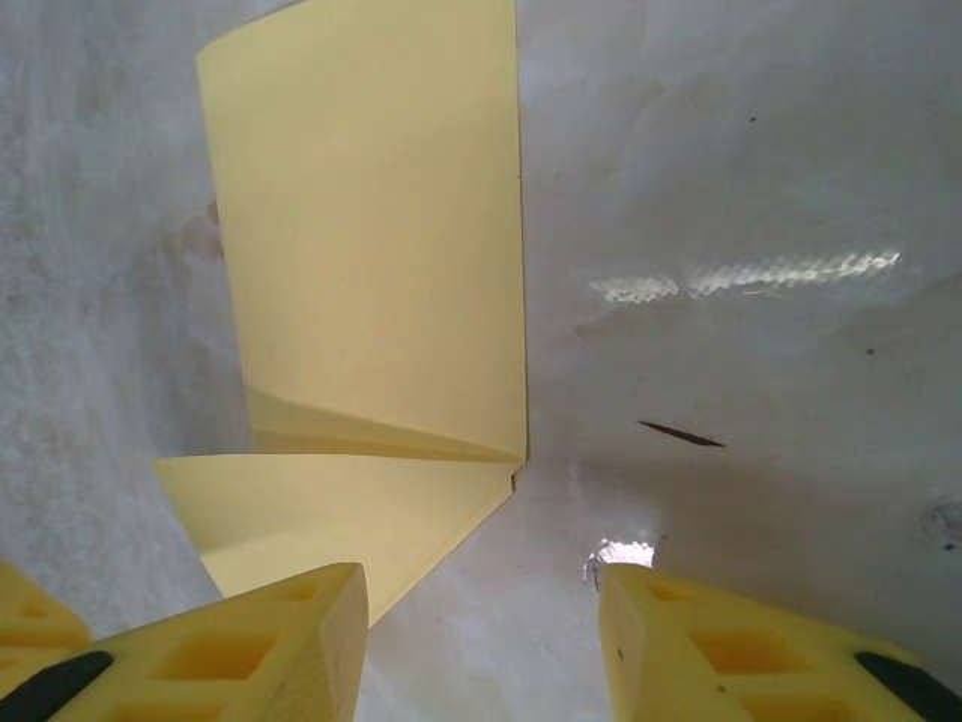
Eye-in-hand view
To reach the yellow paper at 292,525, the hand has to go left.
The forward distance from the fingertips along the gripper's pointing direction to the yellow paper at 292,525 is 6.2 centimeters.
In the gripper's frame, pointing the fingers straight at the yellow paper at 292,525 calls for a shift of 5.4 centimeters to the left and 4.0 centimeters down.
